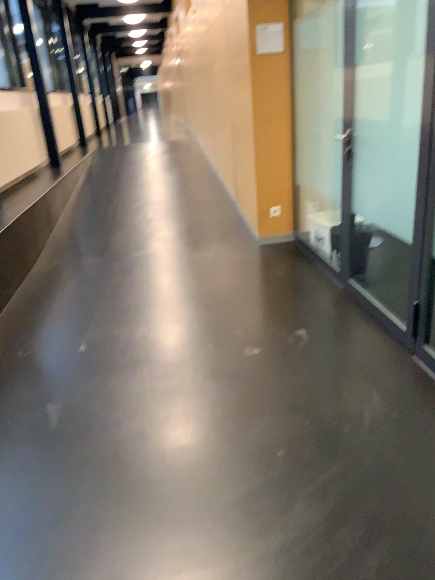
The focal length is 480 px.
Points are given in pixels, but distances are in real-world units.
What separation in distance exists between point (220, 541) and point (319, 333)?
1.51 m

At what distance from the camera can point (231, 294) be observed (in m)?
3.45

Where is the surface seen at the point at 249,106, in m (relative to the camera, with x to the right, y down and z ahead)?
(0.27, -1.45, 3.94)

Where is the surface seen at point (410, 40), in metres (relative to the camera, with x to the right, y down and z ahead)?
(0.84, -1.05, 2.09)

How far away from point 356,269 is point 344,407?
5.21 ft

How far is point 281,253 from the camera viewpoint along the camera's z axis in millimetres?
4238

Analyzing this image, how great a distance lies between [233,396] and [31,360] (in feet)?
4.11

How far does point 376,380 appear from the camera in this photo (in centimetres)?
230

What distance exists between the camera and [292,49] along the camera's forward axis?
3.88 m

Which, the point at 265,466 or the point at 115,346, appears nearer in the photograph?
the point at 265,466

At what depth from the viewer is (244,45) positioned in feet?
12.5

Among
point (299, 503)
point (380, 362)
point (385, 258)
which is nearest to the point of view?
point (299, 503)

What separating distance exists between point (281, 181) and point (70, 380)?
2.56 metres

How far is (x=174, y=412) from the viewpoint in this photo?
2.18 metres

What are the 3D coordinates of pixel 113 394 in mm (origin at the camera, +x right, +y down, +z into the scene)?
(-507, 543, 2363)

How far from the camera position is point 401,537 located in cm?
149

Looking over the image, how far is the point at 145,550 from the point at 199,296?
2077mm

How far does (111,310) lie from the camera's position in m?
3.35

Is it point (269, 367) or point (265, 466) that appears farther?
point (269, 367)

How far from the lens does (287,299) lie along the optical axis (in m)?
3.30

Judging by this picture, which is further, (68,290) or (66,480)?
(68,290)

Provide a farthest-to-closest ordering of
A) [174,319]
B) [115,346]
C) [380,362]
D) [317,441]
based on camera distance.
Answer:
1. [174,319]
2. [115,346]
3. [380,362]
4. [317,441]

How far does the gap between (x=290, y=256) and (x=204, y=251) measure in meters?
0.79
